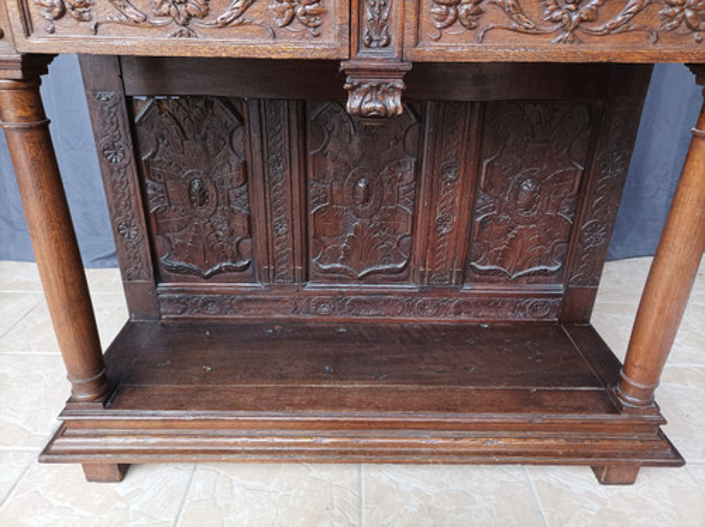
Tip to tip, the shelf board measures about 108 centimetres.
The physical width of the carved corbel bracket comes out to 9 centimetres.
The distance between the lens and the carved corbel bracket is 118 centimetres.
